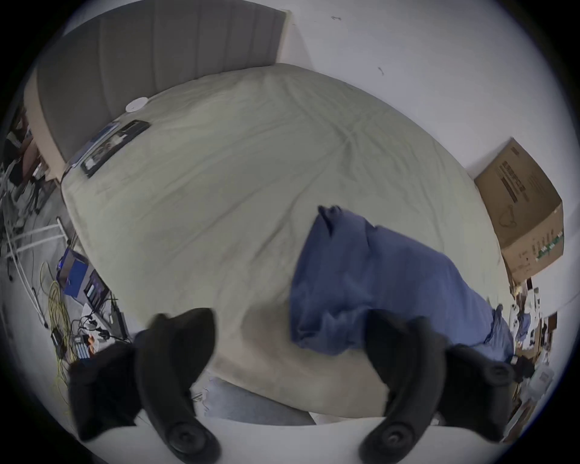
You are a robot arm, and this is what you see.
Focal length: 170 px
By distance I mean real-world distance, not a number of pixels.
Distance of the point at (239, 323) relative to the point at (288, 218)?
Around 11.0 cm.
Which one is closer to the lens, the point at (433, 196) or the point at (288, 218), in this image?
The point at (288, 218).
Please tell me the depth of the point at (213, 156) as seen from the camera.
Around 19.7 cm.
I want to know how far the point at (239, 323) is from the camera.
Around 12.0 cm.
